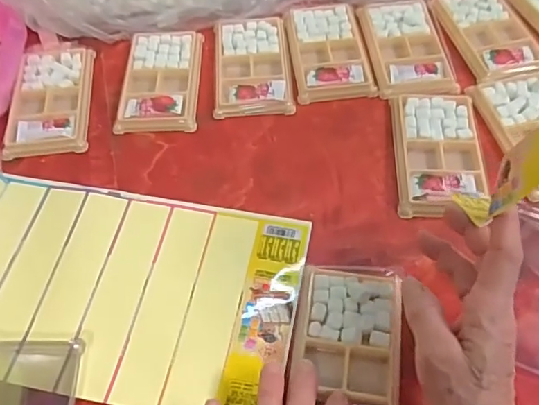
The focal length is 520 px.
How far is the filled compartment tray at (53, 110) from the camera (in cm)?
53.2
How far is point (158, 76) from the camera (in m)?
0.537
